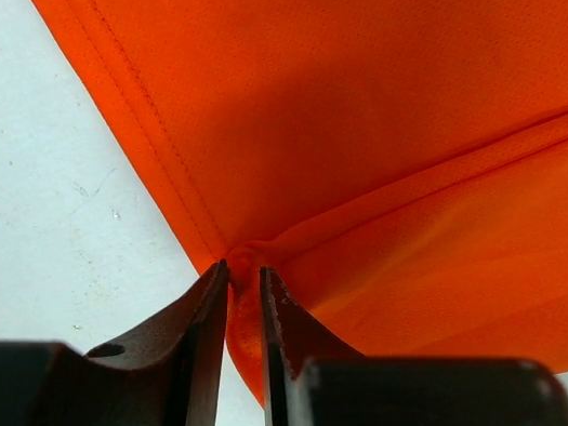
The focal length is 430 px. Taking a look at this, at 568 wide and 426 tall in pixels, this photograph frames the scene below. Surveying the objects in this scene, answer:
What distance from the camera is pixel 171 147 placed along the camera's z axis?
0.475ft

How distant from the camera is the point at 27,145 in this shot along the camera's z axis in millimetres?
147

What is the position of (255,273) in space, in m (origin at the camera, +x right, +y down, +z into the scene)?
(-0.011, 0.023, 0.163)

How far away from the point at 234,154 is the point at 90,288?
89 mm

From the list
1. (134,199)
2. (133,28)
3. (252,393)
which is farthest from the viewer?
(252,393)

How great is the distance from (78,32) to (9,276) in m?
0.110

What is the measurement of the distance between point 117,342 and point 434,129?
11.6 centimetres

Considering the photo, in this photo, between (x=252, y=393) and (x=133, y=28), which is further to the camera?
(x=252, y=393)

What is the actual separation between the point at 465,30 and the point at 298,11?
50mm

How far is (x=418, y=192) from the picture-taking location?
5.99 inches

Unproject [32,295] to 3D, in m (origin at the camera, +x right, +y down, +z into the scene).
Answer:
(-0.111, 0.037, 0.179)

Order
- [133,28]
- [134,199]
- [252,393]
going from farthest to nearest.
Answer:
[252,393], [134,199], [133,28]

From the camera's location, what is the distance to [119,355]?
0.069 m

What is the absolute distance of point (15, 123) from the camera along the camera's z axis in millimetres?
144

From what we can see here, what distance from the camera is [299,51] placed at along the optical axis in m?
0.131

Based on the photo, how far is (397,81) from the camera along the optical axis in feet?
0.443

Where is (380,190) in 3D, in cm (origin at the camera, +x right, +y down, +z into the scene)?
(3.4, -0.8, 15.3)

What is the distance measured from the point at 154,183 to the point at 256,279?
53mm

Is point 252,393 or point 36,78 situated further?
point 252,393

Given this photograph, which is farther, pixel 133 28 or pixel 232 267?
pixel 232 267

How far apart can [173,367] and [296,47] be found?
0.102 meters

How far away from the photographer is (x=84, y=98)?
0.458 feet

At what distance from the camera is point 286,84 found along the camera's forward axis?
13.5 centimetres
